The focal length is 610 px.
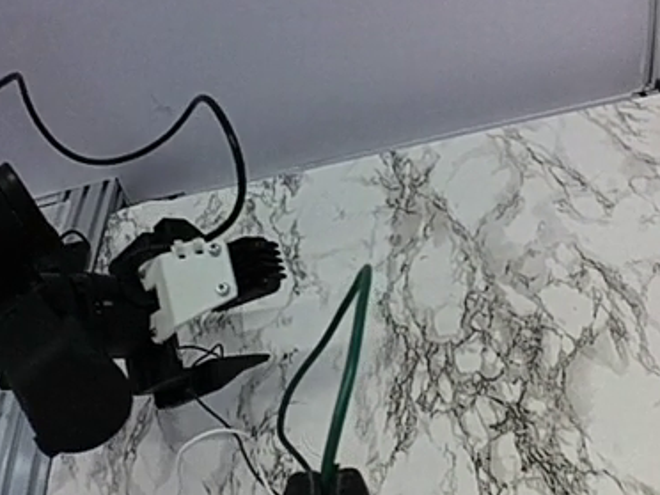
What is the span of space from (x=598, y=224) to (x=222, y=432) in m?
0.386

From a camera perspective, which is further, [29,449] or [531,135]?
[531,135]

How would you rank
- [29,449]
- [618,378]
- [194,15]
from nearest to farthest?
1. [618,378]
2. [29,449]
3. [194,15]

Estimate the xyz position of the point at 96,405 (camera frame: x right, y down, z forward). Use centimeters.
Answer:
(-11.7, 8.1, 28.8)

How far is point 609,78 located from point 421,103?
26.0cm

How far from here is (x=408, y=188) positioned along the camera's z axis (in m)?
0.639

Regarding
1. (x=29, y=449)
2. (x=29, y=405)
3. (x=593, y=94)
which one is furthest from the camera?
(x=593, y=94)

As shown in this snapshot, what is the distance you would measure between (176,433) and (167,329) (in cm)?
16.1

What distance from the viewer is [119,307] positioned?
1.196 ft

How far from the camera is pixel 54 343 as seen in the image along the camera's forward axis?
0.894ft

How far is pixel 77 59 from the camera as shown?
0.641m

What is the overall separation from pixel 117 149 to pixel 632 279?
1.981 feet

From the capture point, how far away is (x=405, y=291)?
54.4 cm

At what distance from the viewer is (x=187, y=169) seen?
76.6 centimetres

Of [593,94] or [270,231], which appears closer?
[270,231]

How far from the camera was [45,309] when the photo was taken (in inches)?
11.11

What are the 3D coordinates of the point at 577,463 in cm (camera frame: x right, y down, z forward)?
(17.5, 15.7, 39.6)

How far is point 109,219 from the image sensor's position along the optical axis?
72.1 centimetres

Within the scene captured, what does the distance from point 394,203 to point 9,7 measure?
18.92 inches

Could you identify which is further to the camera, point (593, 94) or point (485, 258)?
point (593, 94)

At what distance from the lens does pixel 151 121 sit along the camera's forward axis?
71.2 centimetres

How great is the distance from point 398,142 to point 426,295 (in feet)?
0.956

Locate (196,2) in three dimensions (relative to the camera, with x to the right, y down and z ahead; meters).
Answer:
(-0.145, -0.262, 0.613)
